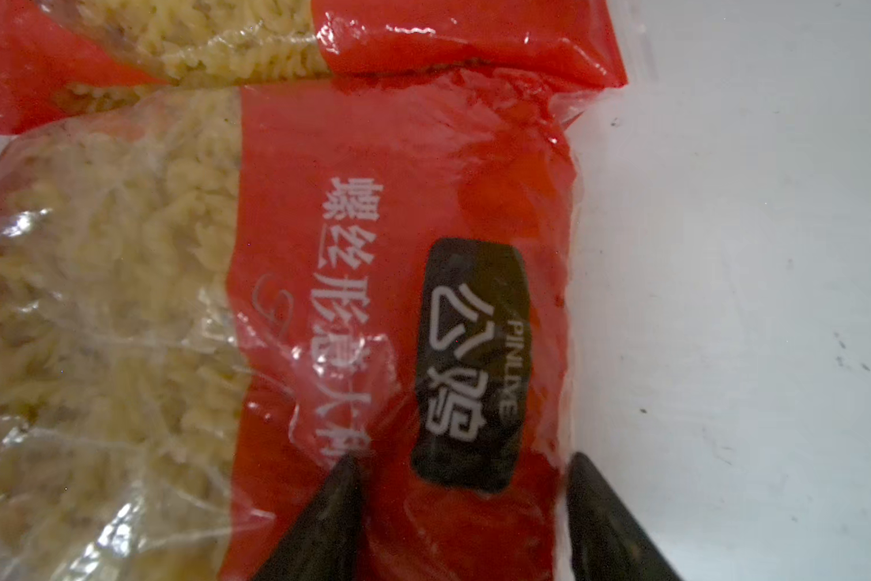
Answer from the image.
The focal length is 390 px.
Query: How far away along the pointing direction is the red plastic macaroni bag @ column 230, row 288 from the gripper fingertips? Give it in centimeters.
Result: 1.6 centimeters
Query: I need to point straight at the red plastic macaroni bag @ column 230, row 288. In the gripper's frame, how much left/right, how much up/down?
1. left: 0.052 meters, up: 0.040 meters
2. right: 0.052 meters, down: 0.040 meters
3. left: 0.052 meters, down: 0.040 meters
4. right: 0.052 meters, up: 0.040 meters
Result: 1. left: 0.052 meters, up: 0.040 meters
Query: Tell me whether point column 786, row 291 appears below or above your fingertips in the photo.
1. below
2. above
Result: 2. above
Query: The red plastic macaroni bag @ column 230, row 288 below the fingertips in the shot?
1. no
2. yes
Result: 1. no
